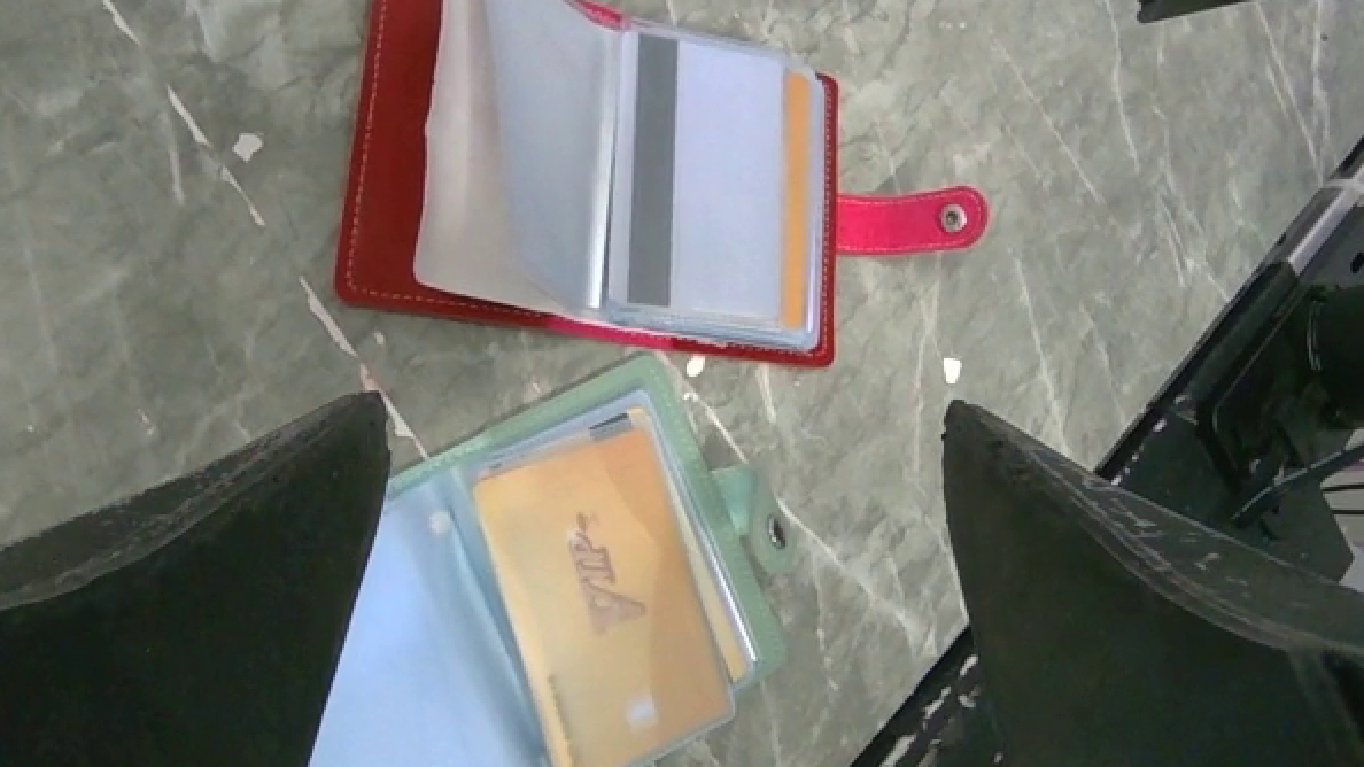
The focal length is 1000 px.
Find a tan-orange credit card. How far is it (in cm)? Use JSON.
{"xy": [579, 515], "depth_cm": 27.6}
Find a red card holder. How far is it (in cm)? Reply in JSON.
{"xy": [878, 226], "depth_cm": 34.9}
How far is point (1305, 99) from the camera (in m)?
0.517
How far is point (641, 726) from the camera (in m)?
0.273
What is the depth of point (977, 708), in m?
0.343
